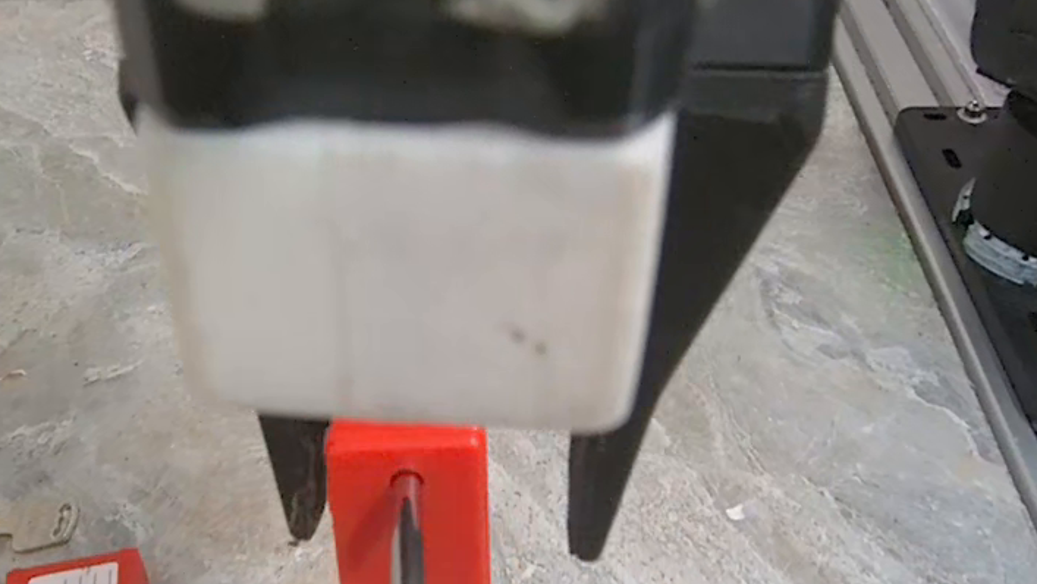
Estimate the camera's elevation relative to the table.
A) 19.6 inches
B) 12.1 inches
B) 12.1 inches
